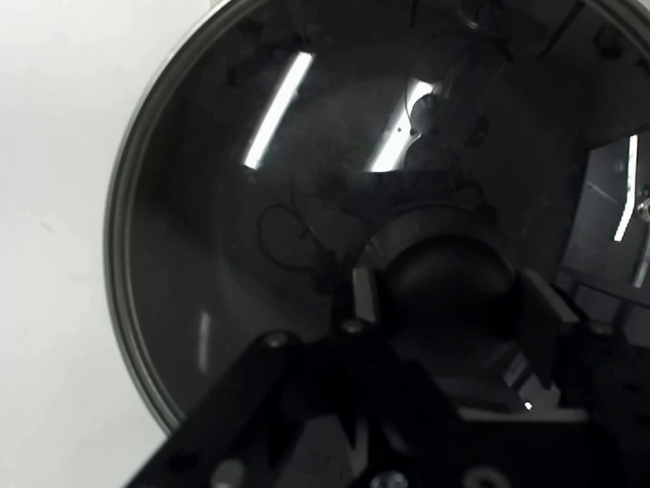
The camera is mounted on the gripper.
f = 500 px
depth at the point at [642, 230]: 207 mm.
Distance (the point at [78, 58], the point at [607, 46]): 292 mm.
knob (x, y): [448, 272]
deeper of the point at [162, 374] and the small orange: No small orange in view.
